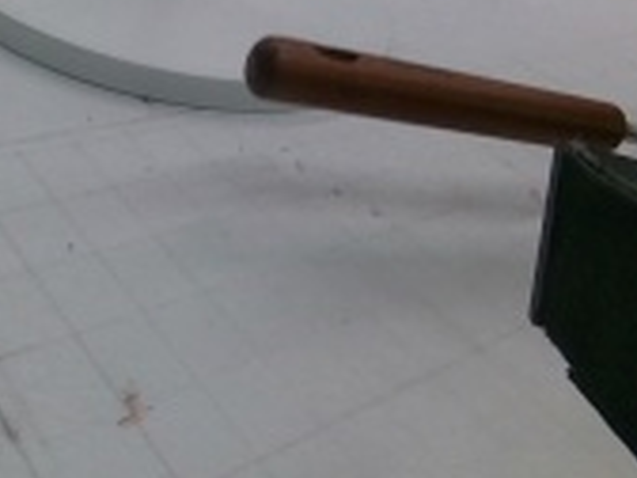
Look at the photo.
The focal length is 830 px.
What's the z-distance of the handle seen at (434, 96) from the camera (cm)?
Around 24 cm
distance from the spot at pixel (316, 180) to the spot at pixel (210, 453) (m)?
Around 0.12 m
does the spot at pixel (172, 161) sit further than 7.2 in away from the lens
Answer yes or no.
Yes
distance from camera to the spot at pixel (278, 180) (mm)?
Around 273 mm
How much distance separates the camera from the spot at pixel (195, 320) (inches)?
Around 8 in
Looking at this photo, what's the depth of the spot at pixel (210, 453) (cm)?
Around 18 cm
